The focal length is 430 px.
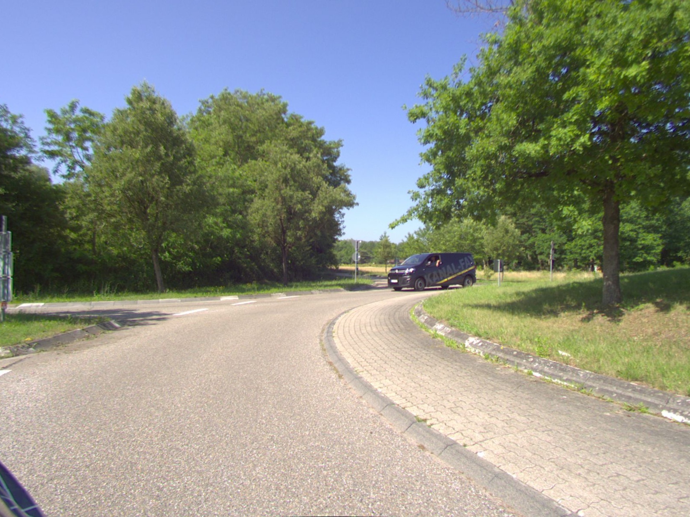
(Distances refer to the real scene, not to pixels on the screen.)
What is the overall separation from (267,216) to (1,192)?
10947 millimetres

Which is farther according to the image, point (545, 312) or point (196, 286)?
point (196, 286)

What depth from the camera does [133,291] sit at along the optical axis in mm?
22138

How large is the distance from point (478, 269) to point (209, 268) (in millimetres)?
14855

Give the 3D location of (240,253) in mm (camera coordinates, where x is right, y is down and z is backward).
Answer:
(-6319, -289, -25883)

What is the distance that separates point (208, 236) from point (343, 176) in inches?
662

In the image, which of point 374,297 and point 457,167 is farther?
point 374,297

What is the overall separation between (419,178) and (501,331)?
136 inches

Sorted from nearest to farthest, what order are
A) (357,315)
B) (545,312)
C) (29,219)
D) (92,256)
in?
(545,312) < (357,315) < (29,219) < (92,256)

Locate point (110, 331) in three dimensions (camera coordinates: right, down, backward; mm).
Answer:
(-5172, 1549, -9361)

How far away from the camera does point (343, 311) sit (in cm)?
1327

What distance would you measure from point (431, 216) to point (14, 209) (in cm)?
1985

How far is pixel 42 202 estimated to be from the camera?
67.6 feet

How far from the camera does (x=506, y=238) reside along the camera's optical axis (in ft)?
125

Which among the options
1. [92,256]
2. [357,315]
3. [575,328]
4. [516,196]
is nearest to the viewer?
[575,328]

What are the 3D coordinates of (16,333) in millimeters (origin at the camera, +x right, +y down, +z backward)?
(-5976, 1327, -7708)

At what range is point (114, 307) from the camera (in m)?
15.6

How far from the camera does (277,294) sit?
19323 mm

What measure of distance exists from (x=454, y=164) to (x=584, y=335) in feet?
13.4

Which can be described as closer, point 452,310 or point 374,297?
point 452,310

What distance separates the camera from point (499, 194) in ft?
26.8

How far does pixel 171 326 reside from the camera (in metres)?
10.1

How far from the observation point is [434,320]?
28.6 ft
